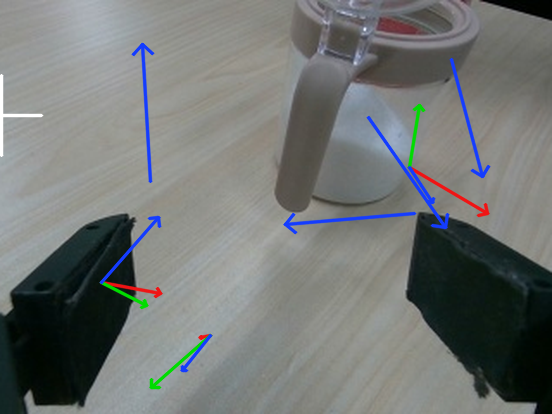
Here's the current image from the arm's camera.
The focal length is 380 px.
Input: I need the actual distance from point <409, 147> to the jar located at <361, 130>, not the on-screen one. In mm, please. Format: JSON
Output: {"value_mm": 38}
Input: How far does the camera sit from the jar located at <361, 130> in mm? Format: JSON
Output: {"value_mm": 178}
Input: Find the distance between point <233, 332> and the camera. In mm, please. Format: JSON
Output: {"value_mm": 157}
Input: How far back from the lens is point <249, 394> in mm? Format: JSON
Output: {"value_mm": 142}
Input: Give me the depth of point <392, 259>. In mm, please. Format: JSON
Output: {"value_mm": 195}
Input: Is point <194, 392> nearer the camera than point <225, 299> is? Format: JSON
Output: {"value": true}
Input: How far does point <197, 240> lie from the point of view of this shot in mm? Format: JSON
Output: {"value_mm": 186}
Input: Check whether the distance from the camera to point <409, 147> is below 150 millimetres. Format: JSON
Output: {"value": false}
